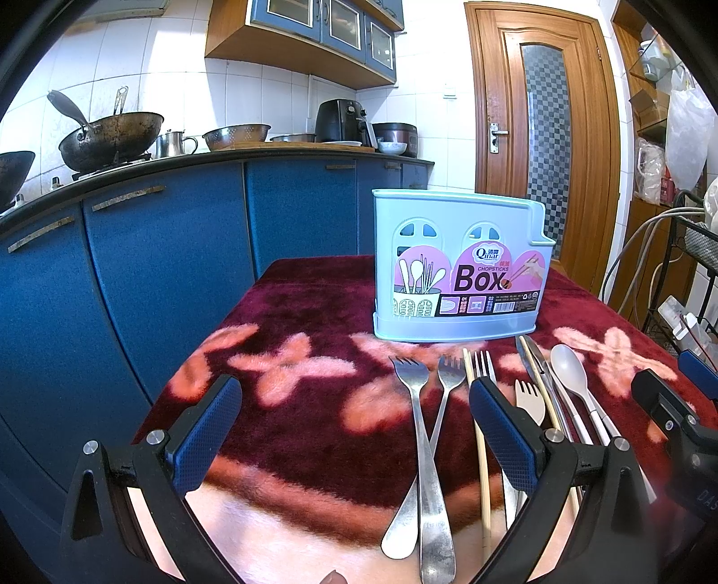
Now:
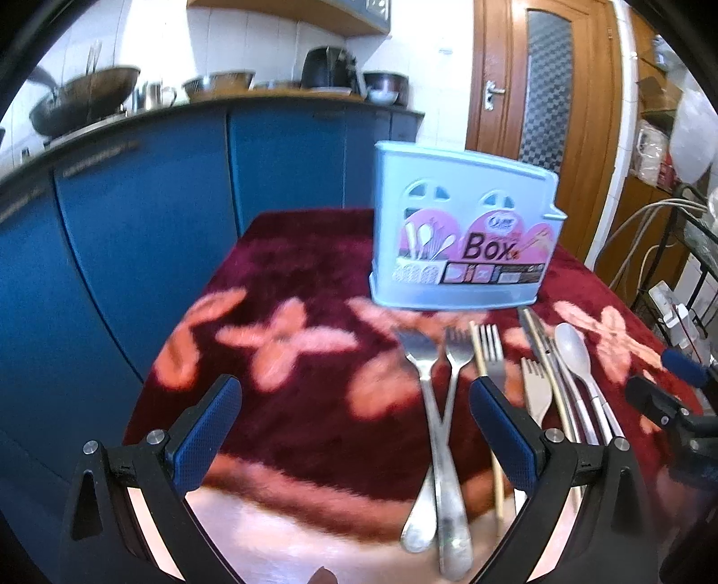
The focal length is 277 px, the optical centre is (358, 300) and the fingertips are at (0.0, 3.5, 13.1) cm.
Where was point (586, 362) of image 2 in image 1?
[584, 379]
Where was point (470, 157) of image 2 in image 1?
[455, 195]
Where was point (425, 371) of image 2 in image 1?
[415, 392]
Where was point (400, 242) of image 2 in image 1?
[395, 279]
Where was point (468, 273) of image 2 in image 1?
[461, 305]
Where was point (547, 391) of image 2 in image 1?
[541, 408]
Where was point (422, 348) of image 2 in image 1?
[414, 372]
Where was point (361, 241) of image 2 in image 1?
[367, 284]
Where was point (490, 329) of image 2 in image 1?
[483, 355]
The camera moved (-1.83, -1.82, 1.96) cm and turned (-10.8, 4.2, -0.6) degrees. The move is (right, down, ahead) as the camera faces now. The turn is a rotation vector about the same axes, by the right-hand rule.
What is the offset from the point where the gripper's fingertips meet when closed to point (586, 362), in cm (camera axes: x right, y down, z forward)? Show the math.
In image 1: (584, 379)
Lens distortion: too large to triangulate
Depth by eye ≈ 16.8 cm
Right of the camera ≈ 19.1 cm
Down from the camera ≈ 5.2 cm
Offset = (right, down, depth) - fingertips = (19.1, 5.2, 16.8) - (0.0, 3.5, 13.1) = (19.1, 1.7, 3.7) cm
Would closing now pinch that exact spot? no
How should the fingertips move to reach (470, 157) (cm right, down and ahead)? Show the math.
In image 1: (455, 195)
Lens distortion: too large to triangulate
Depth by eye ≈ 17.3 cm
Right of the camera ≈ 8.3 cm
Down from the camera ≈ -10.5 cm
Offset = (right, down, depth) - fingertips = (8.3, -10.5, 17.3) - (0.0, 3.5, 13.1) = (8.3, -14.0, 4.2) cm
Would closing now pinch that exact spot? no
